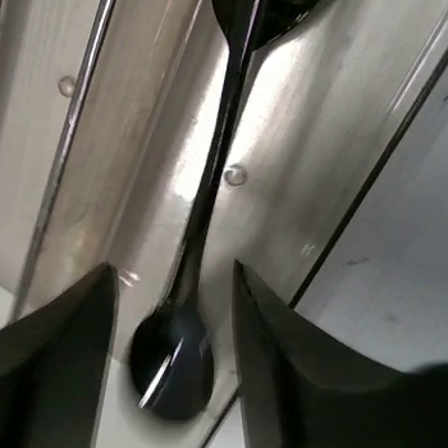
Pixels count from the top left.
<question>Along the line the hand is pointing, how far ahead of the fingertips does the black spoon located at (215, 163) lie in centimeters?</question>
<answer>5</answer>
<question>Tell me which way, left or right, the TCP should go for the black spoon located at (215, 163).</question>
<answer>right</answer>
